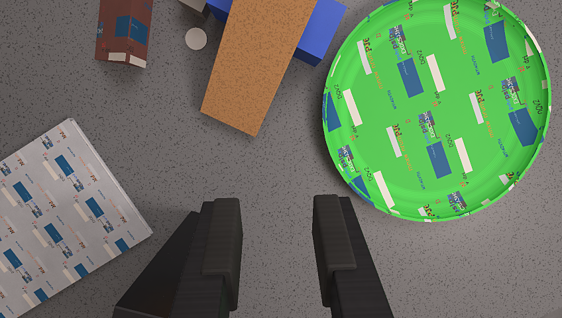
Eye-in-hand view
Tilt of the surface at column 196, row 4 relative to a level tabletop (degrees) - 1°
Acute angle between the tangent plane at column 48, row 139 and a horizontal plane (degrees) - 0°
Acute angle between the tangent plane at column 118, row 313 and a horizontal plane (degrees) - 0°
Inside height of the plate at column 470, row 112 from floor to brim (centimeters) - 1.6 centimetres
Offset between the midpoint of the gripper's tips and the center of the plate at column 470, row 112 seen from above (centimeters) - 16.9 centimetres
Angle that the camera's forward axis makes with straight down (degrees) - 8°
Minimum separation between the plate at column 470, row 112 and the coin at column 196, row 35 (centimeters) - 12.7 centimetres
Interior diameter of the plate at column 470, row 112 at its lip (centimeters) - 22.6 centimetres
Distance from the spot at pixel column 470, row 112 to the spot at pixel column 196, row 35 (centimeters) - 29.4 centimetres
